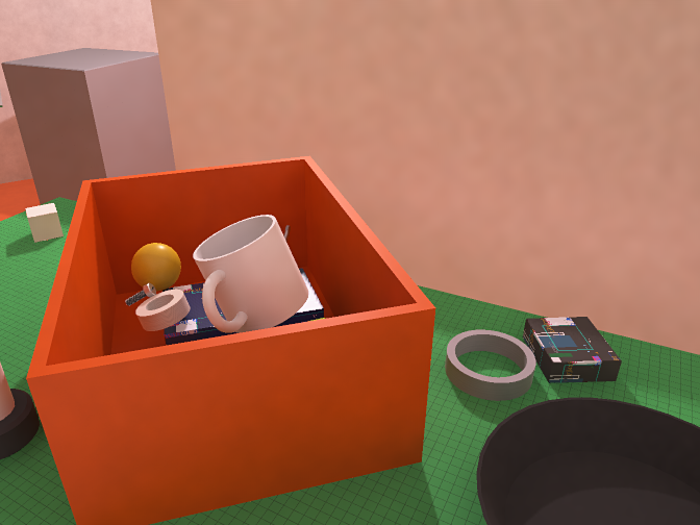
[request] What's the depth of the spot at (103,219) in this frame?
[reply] Approximately 28.4 inches
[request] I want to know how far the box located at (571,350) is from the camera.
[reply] Approximately 25.0 inches
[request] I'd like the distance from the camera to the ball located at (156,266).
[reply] Approximately 24.7 inches
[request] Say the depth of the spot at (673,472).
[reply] Approximately 20.5 inches
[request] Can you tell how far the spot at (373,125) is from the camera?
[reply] Approximately 44.0 inches
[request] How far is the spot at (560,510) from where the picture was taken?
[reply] Approximately 19.1 inches
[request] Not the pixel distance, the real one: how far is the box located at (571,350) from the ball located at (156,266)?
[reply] Approximately 18.4 inches
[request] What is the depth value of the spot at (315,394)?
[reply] Approximately 17.9 inches
